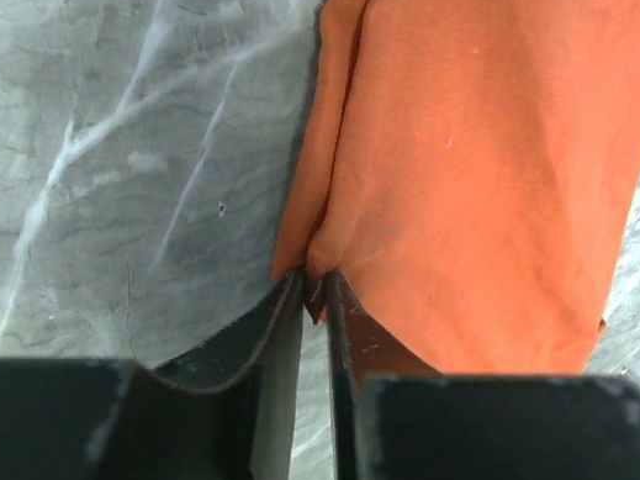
i need the depth for point (492,227)
(in inches)

Around 7.1in.

Less than 5in from the camera: is that where point (67,24) is?

Yep

How far apart, point to point, are point (174,365) and point (630,458)? (in inches)

2.5in or so.

How far is point (274,401) from point (492,227)? (in inches)

Close to 4.7in.

